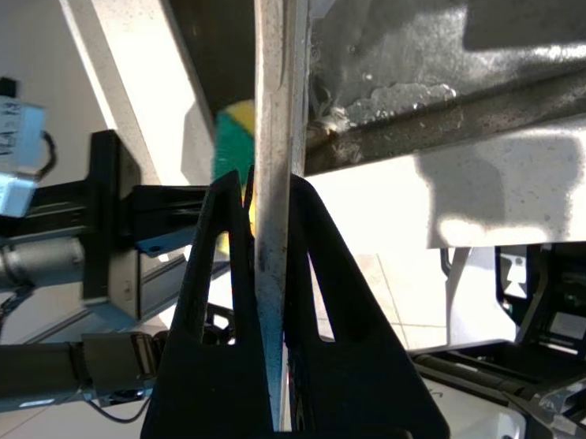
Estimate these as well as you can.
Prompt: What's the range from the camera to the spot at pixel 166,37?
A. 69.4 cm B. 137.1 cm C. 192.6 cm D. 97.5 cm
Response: A.

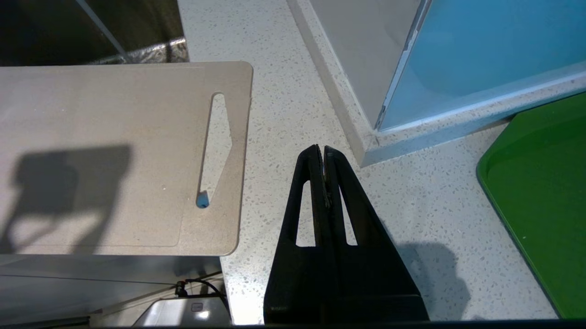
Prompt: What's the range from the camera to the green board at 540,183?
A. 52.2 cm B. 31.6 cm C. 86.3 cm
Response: B.

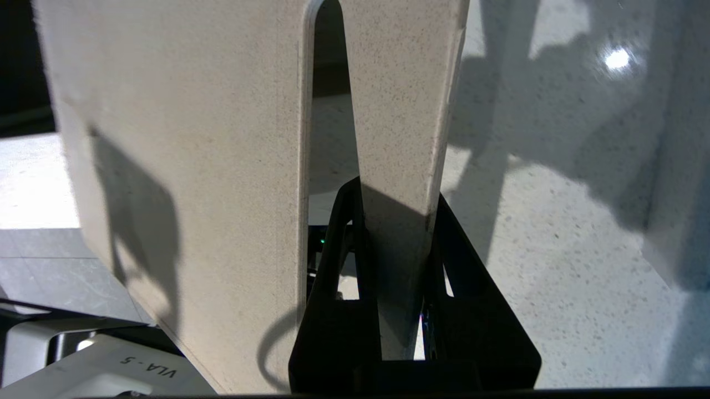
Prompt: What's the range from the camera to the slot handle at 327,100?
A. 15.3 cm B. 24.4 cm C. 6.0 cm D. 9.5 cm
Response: B.

